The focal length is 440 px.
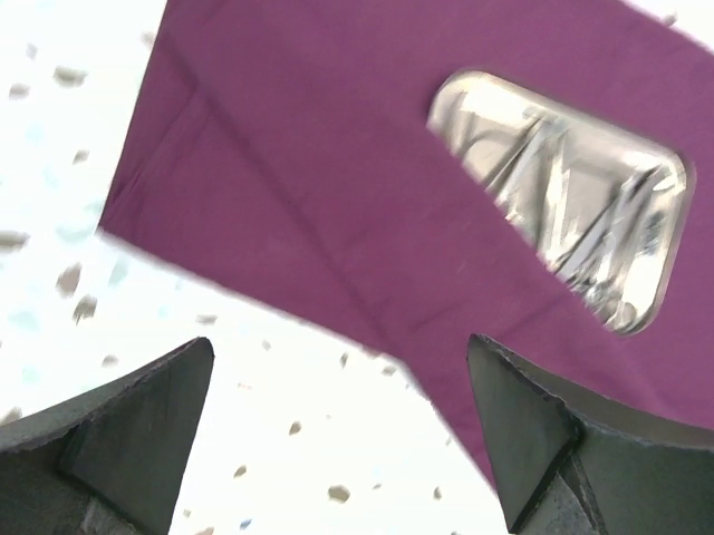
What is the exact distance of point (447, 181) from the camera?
0.311m

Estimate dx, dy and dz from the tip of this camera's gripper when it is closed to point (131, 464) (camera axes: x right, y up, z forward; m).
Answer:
(-0.043, -0.018, -0.053)

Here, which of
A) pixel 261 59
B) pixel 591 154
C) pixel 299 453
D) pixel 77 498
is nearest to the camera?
pixel 77 498

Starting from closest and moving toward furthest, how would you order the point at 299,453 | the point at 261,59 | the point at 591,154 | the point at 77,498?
1. the point at 77,498
2. the point at 261,59
3. the point at 299,453
4. the point at 591,154

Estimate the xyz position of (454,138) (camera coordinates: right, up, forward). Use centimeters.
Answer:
(6.7, 9.8, 32.1)

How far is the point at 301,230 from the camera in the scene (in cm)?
30.2

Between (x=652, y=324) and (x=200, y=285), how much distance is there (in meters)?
0.381

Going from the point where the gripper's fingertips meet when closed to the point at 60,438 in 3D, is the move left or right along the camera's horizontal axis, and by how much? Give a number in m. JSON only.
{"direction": "left", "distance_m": 0.043}

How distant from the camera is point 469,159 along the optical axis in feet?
1.069

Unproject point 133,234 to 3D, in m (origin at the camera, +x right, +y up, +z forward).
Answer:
(-0.149, 0.024, 0.279)

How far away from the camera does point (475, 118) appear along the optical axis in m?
0.325

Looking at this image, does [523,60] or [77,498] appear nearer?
[77,498]

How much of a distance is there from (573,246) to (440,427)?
0.600ft

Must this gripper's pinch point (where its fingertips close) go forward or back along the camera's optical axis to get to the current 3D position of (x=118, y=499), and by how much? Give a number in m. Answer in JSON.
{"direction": "back", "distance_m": 0.058}

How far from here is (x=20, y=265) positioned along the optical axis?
266 millimetres

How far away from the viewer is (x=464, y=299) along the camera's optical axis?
0.317m

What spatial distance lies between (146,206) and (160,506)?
8.54 inches

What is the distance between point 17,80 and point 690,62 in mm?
503

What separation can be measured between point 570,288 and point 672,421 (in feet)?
0.980

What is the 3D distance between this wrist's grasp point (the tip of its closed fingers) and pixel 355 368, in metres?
0.183

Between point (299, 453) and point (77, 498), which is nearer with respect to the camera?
point (77, 498)

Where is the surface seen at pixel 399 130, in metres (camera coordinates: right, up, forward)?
(0.026, 0.101, 0.314)

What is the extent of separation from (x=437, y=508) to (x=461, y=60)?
13.88 inches

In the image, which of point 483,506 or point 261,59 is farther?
point 483,506

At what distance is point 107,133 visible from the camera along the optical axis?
27.1cm

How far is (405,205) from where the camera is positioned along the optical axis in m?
0.308

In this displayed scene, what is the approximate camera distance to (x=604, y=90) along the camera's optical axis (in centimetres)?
35.1
